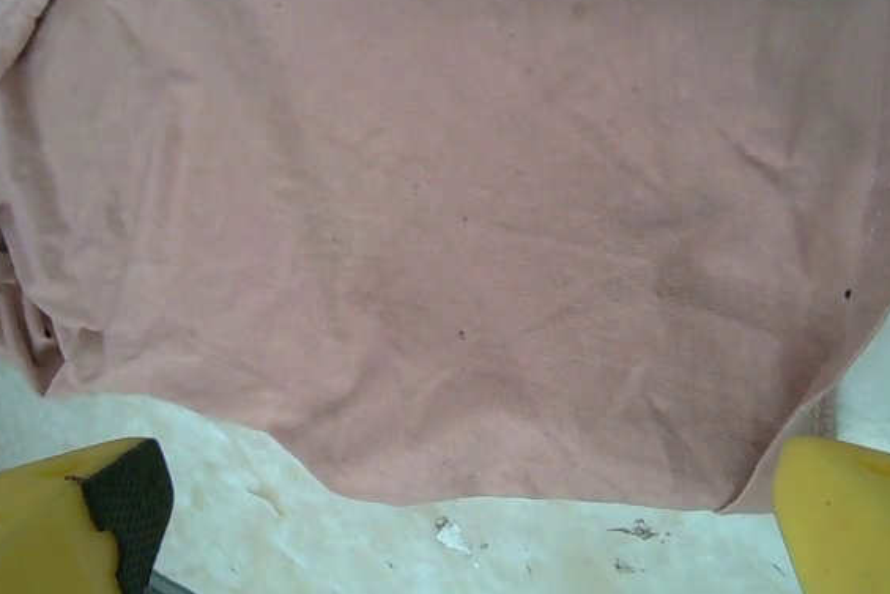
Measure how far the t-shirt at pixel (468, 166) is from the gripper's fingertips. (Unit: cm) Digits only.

12.7

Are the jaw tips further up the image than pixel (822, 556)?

yes

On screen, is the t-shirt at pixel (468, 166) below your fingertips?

no

